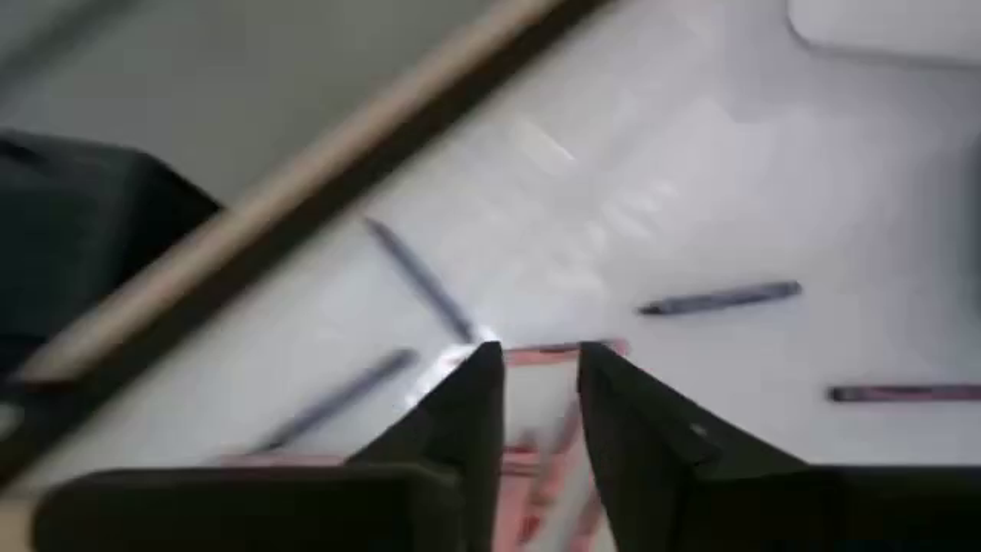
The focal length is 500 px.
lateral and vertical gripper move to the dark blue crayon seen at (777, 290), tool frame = 15 cm to the right and 5 cm down.
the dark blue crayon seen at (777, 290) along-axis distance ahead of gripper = 17 cm.
